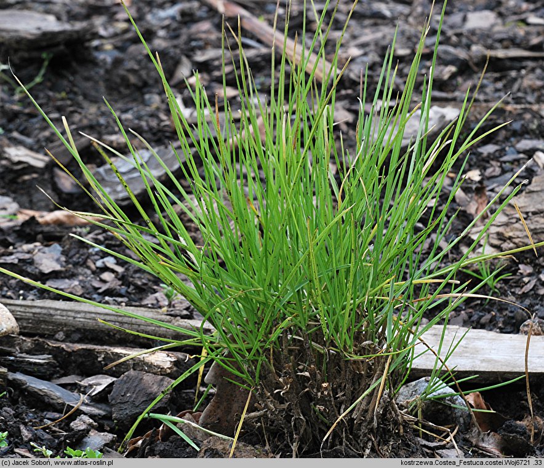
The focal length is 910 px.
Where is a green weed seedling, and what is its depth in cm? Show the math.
Pixel: (82, 453)
Opposite edges: (56, 457), (101, 454)
Apparent span = √((101 − 56)² + (457 − 454)²) = 45 px
True span ≈ 2.2 cm
Depth = focal length × true span ÷ apparent span = 910 × 2.2 ÷ 45 = 44.5 cm
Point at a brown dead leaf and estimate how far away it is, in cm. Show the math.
Pixel: (53, 218)
Opposite edges: (17, 214), (97, 220)
Apparent span = √((97 − 17)² + (220 − 214)²) = 80 px
True span ≈ 6.1 cm
Depth = focal length × true span ÷ apparent span = 910 × 6.1 ÷ 80 = 69.4 cm
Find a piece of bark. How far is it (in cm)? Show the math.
Pixel: (89, 323)
Opposite edges: (12, 312), (211, 331)
Apparent span = √((211 − 12)² + (331 − 312)²) = 200 px
True span ≈ 12.0 cm
Depth = focal length × true span ÷ apparent span = 910 × 12.0 ÷ 200 = 54.6 cm
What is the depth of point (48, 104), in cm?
87.2
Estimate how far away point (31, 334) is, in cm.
55.0
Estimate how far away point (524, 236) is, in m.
0.604
